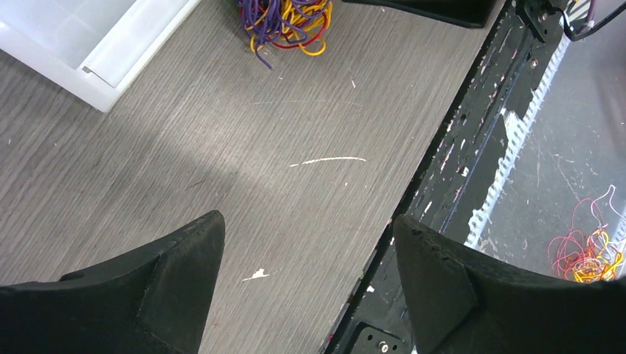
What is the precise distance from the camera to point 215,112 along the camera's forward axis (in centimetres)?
24.4

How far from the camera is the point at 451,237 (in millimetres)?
375

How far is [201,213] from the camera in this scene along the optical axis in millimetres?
248

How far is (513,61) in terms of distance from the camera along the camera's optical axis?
0.397 metres

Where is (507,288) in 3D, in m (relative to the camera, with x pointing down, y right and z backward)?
(0.021, 0.038, -0.061)

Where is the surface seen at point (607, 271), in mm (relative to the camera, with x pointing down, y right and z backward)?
(142, 449, -482)

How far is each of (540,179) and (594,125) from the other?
0.523ft

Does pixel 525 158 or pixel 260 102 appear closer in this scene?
pixel 260 102

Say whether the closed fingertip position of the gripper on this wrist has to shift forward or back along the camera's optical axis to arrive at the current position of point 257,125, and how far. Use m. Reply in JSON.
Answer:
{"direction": "forward", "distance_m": 0.111}

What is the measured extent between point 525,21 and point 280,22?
346mm

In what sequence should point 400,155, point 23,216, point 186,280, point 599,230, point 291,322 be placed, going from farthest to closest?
1. point 599,230
2. point 400,155
3. point 291,322
4. point 23,216
5. point 186,280

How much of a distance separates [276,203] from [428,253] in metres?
0.186

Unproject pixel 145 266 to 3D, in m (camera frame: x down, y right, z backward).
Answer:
(0.023, -0.043, -0.081)

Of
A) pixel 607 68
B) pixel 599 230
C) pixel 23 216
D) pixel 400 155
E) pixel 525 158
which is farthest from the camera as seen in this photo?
pixel 599 230

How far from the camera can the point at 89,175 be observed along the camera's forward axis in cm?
21.2

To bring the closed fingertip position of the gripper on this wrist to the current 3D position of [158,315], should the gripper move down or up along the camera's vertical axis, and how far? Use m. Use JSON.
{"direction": "down", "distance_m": 0.019}

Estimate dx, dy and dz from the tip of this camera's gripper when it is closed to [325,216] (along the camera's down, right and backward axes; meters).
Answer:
(0.017, 0.014, -0.150)

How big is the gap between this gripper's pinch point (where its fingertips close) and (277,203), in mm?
129

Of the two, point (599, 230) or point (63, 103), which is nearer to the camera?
point (63, 103)

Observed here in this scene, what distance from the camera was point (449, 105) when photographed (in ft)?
1.166

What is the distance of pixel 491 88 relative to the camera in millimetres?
384

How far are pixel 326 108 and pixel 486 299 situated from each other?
237mm

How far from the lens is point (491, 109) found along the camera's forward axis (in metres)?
0.388

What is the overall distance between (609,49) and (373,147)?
1.556 feet

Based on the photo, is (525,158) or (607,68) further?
(607,68)

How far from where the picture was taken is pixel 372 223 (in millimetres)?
324

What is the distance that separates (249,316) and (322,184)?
13.2 centimetres
